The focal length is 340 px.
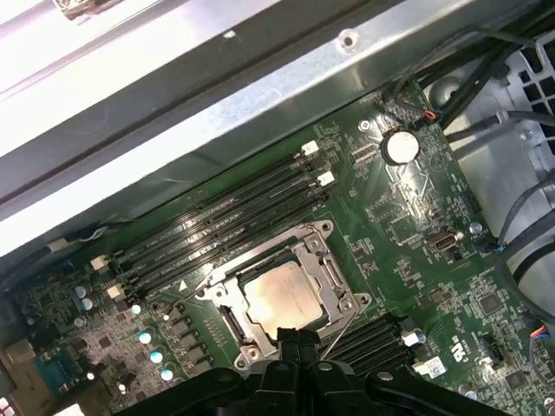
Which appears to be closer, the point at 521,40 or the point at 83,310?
the point at 521,40

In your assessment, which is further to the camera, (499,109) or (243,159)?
(499,109)

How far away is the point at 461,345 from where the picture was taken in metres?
0.237

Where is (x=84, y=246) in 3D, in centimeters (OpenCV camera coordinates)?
(-12.8, 2.3, 22.6)

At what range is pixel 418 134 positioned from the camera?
0.740 ft

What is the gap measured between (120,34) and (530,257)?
1.086 feet

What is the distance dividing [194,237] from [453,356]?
19.8 cm

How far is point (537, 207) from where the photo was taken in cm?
24.3

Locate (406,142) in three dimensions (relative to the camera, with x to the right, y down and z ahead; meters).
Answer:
(0.083, -0.045, 0.220)

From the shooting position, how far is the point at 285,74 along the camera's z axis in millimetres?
75

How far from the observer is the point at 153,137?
0.248ft

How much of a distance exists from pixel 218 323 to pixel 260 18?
0.666 feet

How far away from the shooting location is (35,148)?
0.244ft

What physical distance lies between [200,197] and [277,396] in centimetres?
15.6

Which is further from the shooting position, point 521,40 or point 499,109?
point 499,109

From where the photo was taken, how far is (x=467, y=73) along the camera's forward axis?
0.237 meters

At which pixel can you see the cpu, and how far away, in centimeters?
[283, 299], 22.5 centimeters

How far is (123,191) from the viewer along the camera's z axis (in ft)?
0.263
